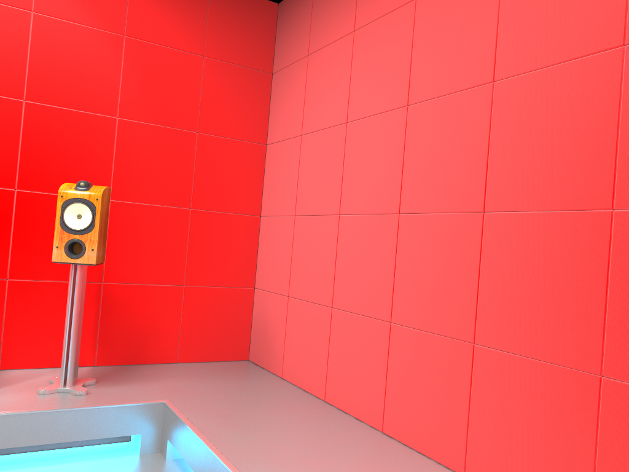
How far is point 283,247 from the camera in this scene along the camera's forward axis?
3.46 m

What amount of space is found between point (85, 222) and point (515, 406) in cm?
211

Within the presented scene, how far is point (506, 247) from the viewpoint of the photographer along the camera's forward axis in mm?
1965

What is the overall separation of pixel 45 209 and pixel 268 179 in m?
1.39

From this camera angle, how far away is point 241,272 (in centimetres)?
372

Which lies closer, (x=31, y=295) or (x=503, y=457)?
(x=503, y=457)

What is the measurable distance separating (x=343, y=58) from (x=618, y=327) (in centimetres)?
204

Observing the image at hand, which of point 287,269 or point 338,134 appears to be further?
point 287,269

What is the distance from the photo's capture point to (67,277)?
317cm

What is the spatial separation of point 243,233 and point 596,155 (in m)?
2.45

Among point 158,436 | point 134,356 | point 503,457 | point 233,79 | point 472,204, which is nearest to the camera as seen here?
point 503,457

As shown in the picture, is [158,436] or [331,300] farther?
[331,300]

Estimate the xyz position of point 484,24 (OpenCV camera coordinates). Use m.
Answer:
(0.67, -0.83, 2.14)

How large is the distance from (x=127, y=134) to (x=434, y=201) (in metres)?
1.99

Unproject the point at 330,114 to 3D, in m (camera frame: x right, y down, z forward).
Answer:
(0.09, -0.69, 3.09)

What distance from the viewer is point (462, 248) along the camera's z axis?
215 centimetres

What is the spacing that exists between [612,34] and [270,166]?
2.38 metres

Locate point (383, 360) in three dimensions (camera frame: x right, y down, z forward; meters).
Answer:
(0.32, 0.57, 2.51)

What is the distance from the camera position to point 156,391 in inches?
112

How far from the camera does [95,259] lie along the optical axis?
2698mm

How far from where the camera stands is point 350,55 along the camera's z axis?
2.97 m

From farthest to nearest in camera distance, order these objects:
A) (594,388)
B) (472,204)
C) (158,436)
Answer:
(158,436), (472,204), (594,388)

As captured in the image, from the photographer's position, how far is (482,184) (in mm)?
2087
